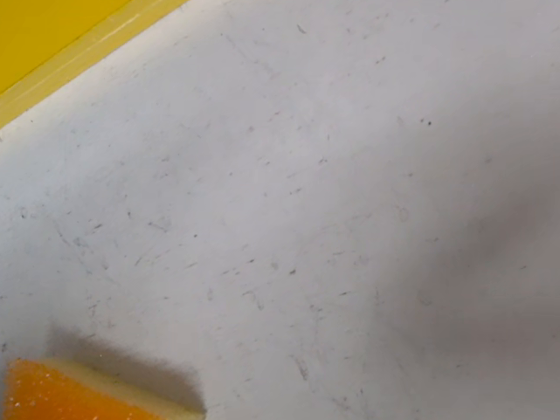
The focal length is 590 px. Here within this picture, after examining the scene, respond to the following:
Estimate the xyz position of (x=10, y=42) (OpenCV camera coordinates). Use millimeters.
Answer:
(-94, -55, 259)

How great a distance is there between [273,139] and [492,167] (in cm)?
7.2

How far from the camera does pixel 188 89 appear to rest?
0.218 meters

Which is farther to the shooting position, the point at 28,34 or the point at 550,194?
the point at 28,34

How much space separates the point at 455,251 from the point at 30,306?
0.571 feet

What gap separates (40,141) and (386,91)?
0.490 feet

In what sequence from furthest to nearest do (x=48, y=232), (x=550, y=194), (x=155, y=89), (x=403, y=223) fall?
(x=48, y=232)
(x=155, y=89)
(x=403, y=223)
(x=550, y=194)

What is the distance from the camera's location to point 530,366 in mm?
134

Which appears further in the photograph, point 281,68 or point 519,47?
point 281,68

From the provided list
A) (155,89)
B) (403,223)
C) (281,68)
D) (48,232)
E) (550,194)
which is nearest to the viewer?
(550,194)

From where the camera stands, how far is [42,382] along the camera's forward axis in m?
0.211

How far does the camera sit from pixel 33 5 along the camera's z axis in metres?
0.254

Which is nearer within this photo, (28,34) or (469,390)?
(469,390)

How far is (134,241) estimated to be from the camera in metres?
0.224

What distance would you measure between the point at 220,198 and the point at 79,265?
0.069m

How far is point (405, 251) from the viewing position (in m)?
0.160

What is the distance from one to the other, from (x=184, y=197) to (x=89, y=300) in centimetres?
5.5

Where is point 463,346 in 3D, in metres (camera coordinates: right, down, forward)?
(0.048, 0.033, 0.145)

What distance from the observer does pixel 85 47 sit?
0.787ft

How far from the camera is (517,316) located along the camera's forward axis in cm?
13.8

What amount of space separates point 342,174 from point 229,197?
4.2 centimetres

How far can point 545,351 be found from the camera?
0.132m

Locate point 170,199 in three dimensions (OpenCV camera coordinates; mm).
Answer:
(-34, -2, 216)
